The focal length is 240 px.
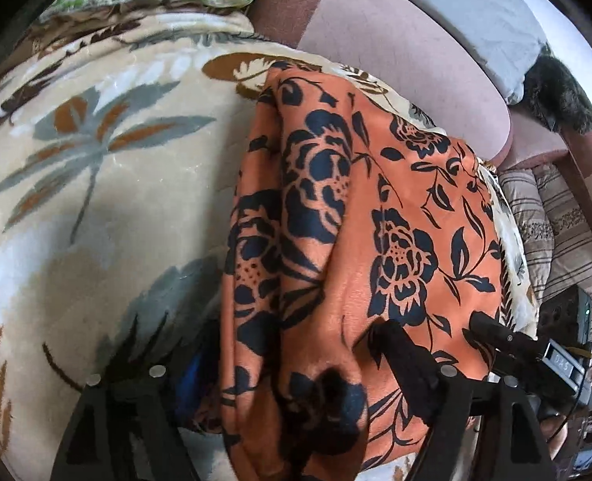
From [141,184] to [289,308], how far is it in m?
0.114

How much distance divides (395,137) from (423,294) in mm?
117

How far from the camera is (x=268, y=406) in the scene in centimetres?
7.0

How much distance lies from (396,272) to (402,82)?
427mm

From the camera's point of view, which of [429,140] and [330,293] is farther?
[429,140]

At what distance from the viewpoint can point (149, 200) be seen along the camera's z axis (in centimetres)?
11.8

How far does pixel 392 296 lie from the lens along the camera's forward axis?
0.116m

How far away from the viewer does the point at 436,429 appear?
0.039m

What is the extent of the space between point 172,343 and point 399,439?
0.131 m

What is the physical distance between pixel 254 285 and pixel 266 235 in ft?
0.066

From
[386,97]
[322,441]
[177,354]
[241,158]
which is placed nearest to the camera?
[322,441]

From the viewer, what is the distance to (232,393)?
6.9cm

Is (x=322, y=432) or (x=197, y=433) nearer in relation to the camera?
(x=322, y=432)

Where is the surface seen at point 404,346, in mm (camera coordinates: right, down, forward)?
(43, 41, 81)

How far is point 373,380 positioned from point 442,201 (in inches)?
5.48

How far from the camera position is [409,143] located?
0.165 metres

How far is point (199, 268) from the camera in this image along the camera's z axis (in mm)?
118

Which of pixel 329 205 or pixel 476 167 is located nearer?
pixel 329 205

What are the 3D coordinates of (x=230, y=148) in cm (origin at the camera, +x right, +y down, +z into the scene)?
(-4.6, -6.5, 15.7)

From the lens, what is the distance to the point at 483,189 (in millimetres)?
175

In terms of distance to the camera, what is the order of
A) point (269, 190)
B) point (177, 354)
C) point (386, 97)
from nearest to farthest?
point (177, 354) < point (269, 190) < point (386, 97)

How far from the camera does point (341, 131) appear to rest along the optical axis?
10.1 cm

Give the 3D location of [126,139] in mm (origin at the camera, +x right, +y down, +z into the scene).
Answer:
(-116, -72, 123)
